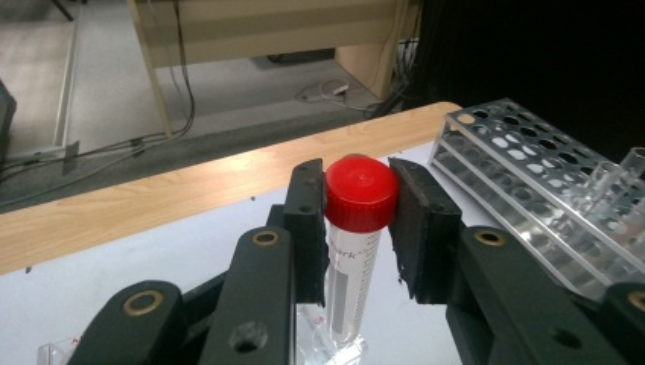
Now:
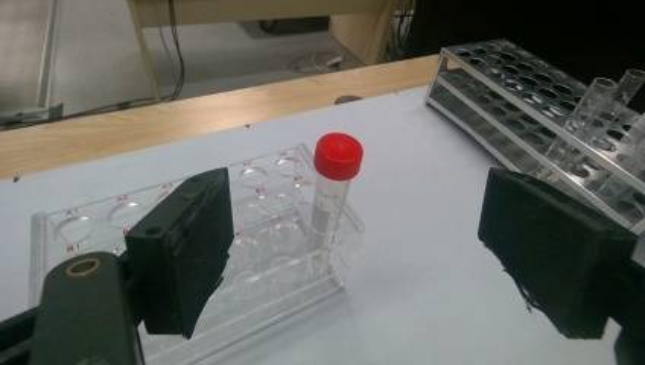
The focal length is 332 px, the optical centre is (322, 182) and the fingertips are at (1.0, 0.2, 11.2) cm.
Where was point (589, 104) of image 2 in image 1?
[594, 184]
